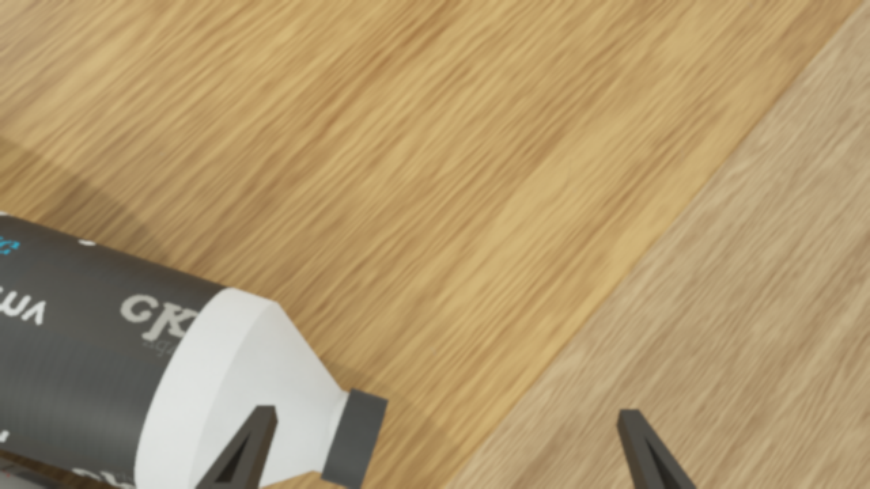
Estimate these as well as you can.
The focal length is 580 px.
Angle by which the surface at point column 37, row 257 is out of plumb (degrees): 44
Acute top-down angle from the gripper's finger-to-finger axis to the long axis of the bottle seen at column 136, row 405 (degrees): 17
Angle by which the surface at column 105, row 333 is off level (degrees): 17
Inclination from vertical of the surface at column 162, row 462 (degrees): 59
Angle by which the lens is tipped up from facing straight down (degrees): 11
